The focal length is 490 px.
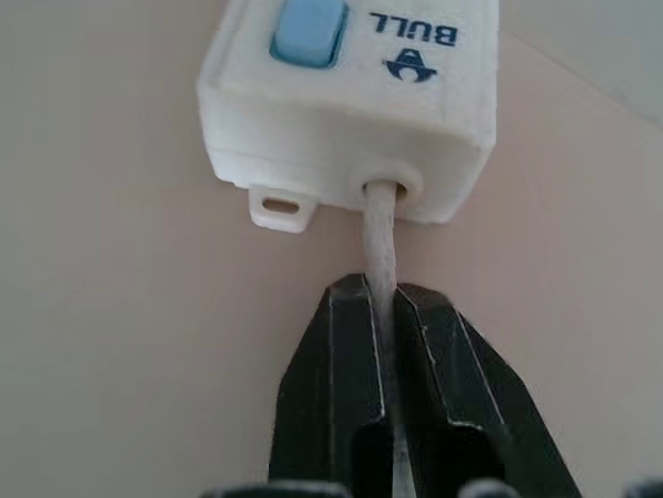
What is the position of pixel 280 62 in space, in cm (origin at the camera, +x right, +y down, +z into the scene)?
(-1.1, -3.9, 10.0)

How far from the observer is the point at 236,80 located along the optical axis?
103 mm

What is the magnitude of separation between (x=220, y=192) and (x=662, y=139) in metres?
0.146

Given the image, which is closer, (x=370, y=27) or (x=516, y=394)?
(x=516, y=394)

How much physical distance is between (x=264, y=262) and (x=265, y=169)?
23mm

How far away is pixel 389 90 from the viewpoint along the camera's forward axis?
98 millimetres

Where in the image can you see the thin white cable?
(379, 240)

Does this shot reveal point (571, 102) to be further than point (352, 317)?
Yes

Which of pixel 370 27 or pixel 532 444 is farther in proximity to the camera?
pixel 370 27

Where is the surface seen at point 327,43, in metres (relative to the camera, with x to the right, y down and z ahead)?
(-0.001, -0.041, 0.097)

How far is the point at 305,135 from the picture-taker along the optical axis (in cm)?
10.8

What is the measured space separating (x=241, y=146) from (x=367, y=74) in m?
0.034

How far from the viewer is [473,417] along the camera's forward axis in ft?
0.203

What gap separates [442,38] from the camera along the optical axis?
0.106 m

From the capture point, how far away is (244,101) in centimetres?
10.4

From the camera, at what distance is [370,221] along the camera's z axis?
10.3cm

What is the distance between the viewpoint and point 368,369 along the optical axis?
0.066 meters

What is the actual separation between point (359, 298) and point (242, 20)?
0.064m
